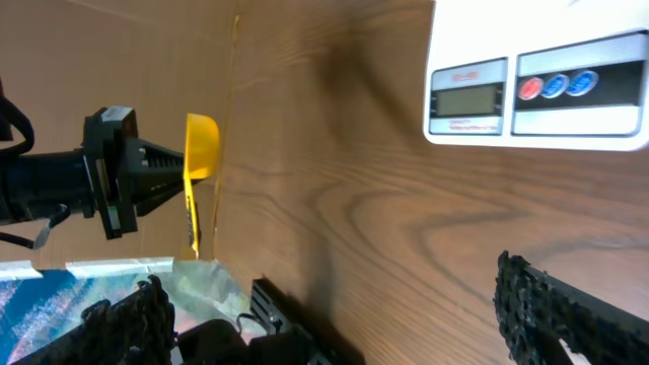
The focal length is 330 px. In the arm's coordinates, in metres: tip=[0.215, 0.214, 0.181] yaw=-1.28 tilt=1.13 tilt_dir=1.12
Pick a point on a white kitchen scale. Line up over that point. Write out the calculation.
White kitchen scale: pixel (537, 67)
Where the gripper would land: (593, 280)
Gap right in the picture ≈ 0.000 m
Gap up in the picture ≈ 0.133 m
Picture right, in the arm's axes = (cos(yaw), sin(yaw)) = (cos(-1.28), sin(-1.28)) = (0.287, -0.958)
Picture up, in the arm's axes = (-sin(yaw), cos(yaw)) = (0.958, 0.287)
Move = gap right × picture right + gap up × picture up = 0.000 × (0.287, -0.958) + 0.133 × (0.958, 0.287) = (0.127, 0.038) m
Goal = tip + move = (0.215, 0.214) + (0.127, 0.038) = (0.342, 0.252) m
Distance to move = √(0.127² + 0.038²) = 0.133 m
Lined up already (within 0.02 m)? 0.133 ≥ 0.02, so no
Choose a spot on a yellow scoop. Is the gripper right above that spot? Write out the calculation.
Yellow scoop: pixel (201, 142)
Where the gripper would land: (593, 280)
Gap right in the picture ≈ -0.214 m
Gap up in the picture ≈ 0.114 m
Picture right, in the arm's axes = (cos(yaw), sin(yaw)) = (cos(-1.28), sin(-1.28)) = (0.287, -0.958)
Picture up, in the arm's axes = (-sin(yaw), cos(yaw)) = (0.958, 0.287)
Move = gap right × picture right + gap up × picture up = -0.214 × (0.287, -0.958) + 0.114 × (0.958, 0.287) = (0.048, 0.238) m
Goal = tip + move = (0.215, 0.214) + (0.048, 0.238) = (0.263, 0.452) m
Distance to move = √(0.048² + 0.238²) = 0.243 m
Lined up (within 0.02 m)? 0.243 ≥ 0.02, so no
